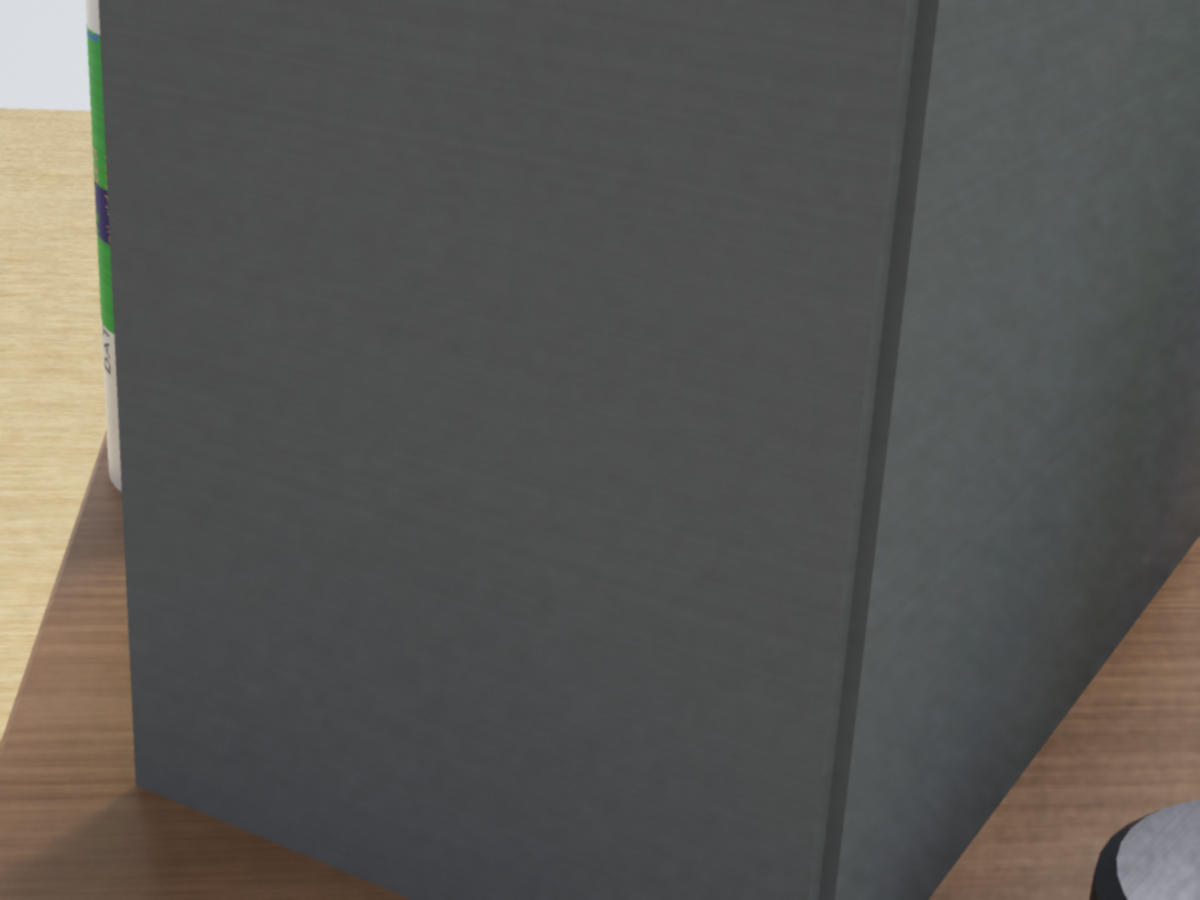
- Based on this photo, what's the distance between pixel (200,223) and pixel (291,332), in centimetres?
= 3.2
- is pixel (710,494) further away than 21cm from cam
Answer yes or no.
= yes
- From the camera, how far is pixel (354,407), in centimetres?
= 40.2
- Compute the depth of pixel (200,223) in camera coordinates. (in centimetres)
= 40.8
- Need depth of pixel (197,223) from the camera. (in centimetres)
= 40.9
